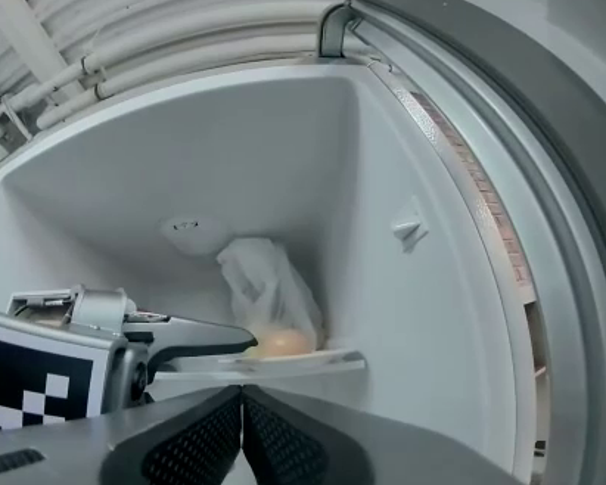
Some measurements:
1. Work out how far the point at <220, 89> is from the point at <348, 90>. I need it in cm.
10.9 centimetres
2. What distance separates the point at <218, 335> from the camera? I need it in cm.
13.5 centimetres
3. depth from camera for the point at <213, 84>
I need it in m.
0.165 metres
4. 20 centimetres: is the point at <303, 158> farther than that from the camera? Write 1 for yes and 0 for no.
1
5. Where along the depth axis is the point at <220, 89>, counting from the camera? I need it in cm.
16.6 centimetres
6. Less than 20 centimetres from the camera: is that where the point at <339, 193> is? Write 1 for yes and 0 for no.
0
